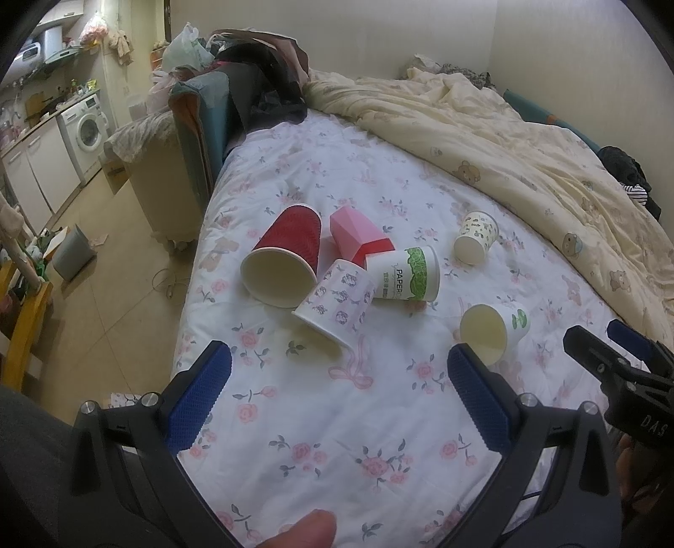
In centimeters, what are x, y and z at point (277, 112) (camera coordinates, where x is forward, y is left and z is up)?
(78.2, 21.8, 56.1)

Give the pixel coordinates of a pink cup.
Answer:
(358, 236)

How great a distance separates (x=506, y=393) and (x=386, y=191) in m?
0.463

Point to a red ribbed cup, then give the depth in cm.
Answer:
(287, 257), 25.5 cm

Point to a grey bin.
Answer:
[74,253]

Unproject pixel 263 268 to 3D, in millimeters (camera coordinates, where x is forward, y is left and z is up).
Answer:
(266, 79, 2)

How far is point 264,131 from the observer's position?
1.964 ft

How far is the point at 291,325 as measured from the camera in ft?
0.934

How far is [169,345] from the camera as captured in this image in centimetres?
72.8

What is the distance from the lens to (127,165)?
572 millimetres

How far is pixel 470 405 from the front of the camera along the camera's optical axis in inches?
3.19

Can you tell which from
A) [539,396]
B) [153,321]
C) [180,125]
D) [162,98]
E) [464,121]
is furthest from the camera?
[153,321]

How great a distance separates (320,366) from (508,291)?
31.1 cm

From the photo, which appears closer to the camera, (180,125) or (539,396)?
(539,396)

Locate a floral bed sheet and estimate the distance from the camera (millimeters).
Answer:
[337,422], 217 millimeters

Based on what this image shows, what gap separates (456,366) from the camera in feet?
0.324

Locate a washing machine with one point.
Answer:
[84,131]

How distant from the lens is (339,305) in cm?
23.5

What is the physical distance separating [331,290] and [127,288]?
1.078m

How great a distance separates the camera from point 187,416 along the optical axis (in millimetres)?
65

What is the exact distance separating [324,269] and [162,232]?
0.860 metres

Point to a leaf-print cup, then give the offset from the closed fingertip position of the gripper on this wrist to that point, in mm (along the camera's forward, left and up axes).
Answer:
(476,236), offset (217, -206, 86)

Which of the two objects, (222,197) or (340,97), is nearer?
(222,197)
